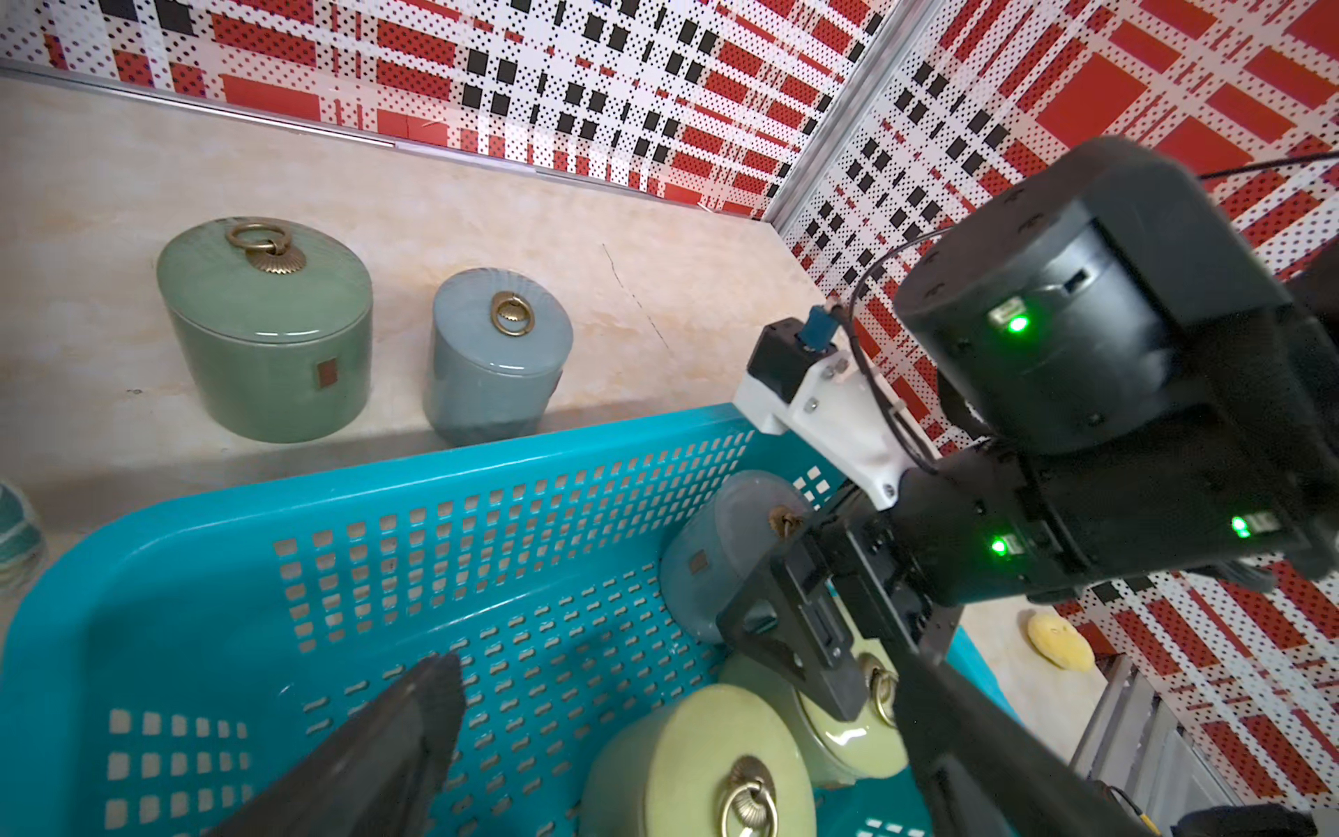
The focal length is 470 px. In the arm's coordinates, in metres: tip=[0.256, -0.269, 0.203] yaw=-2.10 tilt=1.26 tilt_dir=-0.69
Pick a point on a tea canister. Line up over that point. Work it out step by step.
Tea canister: pixel (717, 537)
Where the gripper would land: (490, 794)
Offset right in the picture: about 0.079 m
Offset up in the picture: about 0.102 m
Picture right, in the arm's axes = (cos(yaw), sin(yaw)) = (cos(-2.10), sin(-2.10)) = (-0.505, -0.863)
Picture up, in the arm's axes = (-sin(yaw), cos(yaw)) = (0.863, -0.505)
Move = offset right * picture right + offset up * picture up = 0.079 * (-0.505, -0.863) + 0.102 * (0.863, -0.505) = (0.048, -0.120) m
Target = tip + move = (0.256, -0.269) + (0.048, -0.120) = (0.304, -0.389) m
Distance to move = sqrt(0.048^2 + (-0.120)^2) = 0.129 m
Lined up before the move (within 0.02 m)? 0.129 >= 0.02, so no
